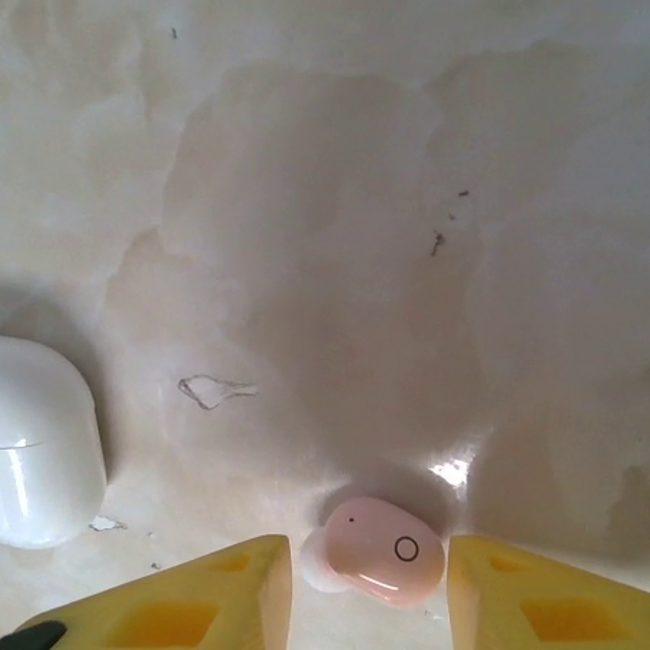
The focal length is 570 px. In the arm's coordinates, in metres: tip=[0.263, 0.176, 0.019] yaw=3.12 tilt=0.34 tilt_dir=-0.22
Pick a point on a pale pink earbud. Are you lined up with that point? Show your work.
Pale pink earbud: pixel (374, 550)
Spot straight below the gripper: (372, 558)
Offset right in the picture ≈ 0.000 m
Offset up in the picture ≈ 0.001 m
Picture right, in the arm's axes = (cos(yaw), sin(yaw)) = (cos(3.12), sin(3.12)) = (-1.000, 0.022)
Picture up, in the arm's axes = (-sin(yaw), cos(yaw)) = (-0.022, -1.000)
Move = offset right × picture right + offset up × picture up = 0.000 × (-1.000, 0.022) + 0.001 × (-0.022, -1.000) = (0.000, -0.001) m
Target = tip + move = (0.263, 0.176) + (0.000, -0.001) = (0.263, 0.175) m
Length of the move = √(0.000² + (-0.001)²) = 0.001 m
Lined up (within 0.02 m)? 0.001 < 0.02, so yes
